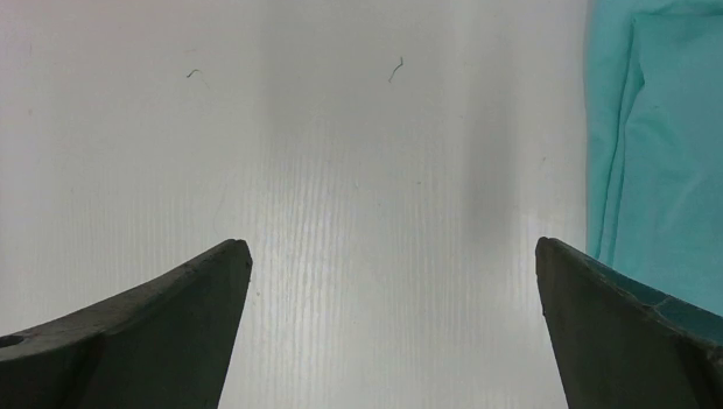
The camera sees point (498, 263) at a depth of 31 centimetres.
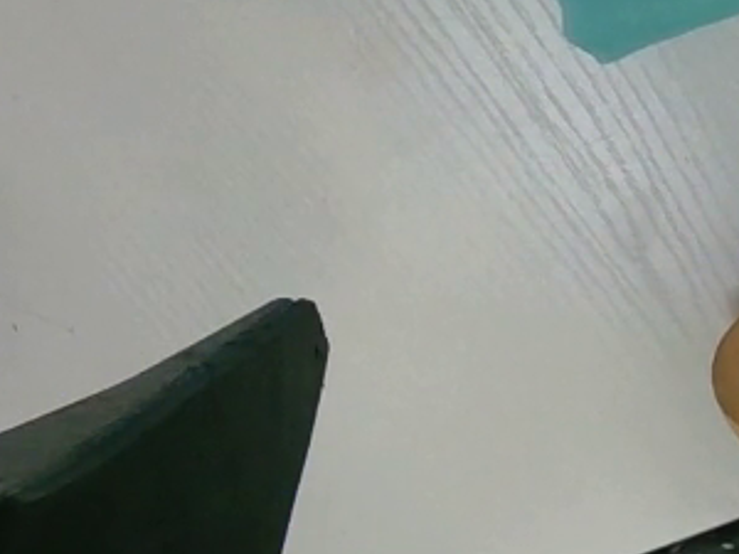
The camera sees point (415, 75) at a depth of 29 centimetres.
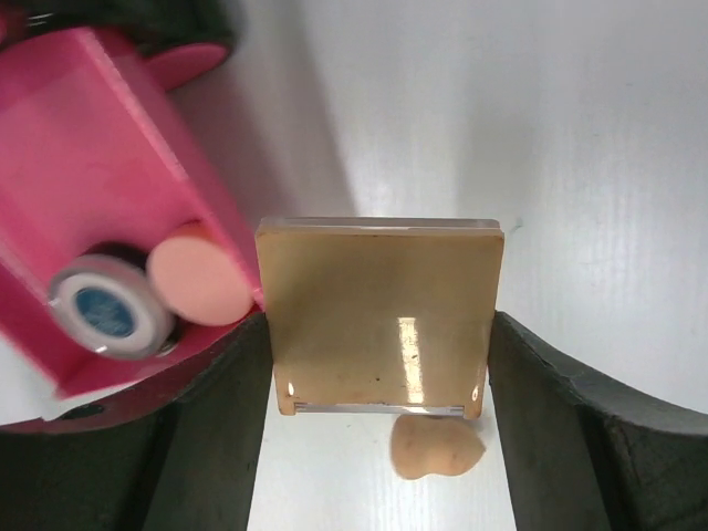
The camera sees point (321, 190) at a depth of 27 centimetres.
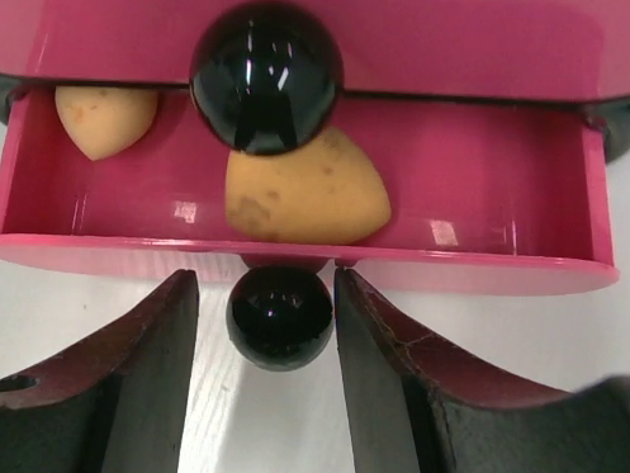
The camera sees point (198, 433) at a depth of 18 centimetres.
